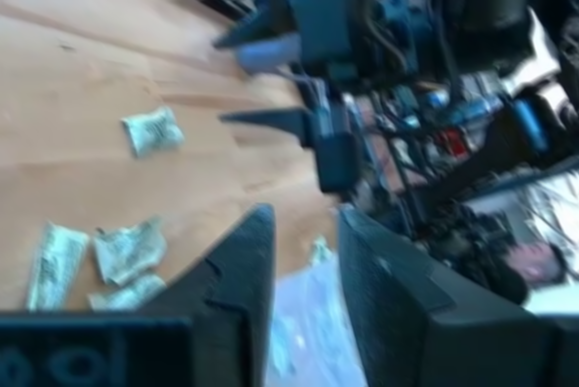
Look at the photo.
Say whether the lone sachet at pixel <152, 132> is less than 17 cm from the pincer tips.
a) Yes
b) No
b) No
